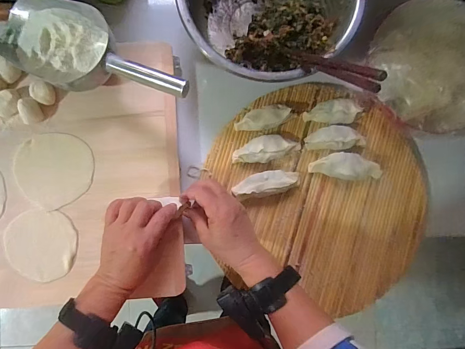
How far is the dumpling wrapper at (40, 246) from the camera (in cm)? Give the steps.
Edges: (3, 246), (78, 246)
Real span ≈ 10.4 cm
Span in pixels = 78 − 3 = 75 px
Focal length ≈ 310 px
Distance = focal length × real span ÷ span in pixels = 310 × 10.4 ÷ 75 = 43.0 cm
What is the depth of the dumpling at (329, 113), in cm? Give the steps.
Edges: (303, 113), (361, 112)
Real span ≈ 8.7 cm
Span in pixels = √((361 − 303)² + (113 − 112)²) = 58 px
Distance = focal length × real span ÷ span in pixels = 310 × 8.7 ÷ 58 = 46.5 cm
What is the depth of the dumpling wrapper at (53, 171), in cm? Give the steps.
Edges: (12, 170), (94, 170)
Real span ≈ 11.4 cm
Span in pixels = 94 − 12 = 82 px
Distance = focal length × real span ÷ span in pixels = 310 × 11.4 ÷ 82 = 43.1 cm
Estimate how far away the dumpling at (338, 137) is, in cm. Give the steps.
Edges: (304, 139), (364, 139)
Real span ≈ 9.0 cm
Span in pixels = 364 − 304 = 60 px
Distance = focal length × real span ÷ span in pixels = 310 × 9.0 ÷ 60 = 46.5 cm
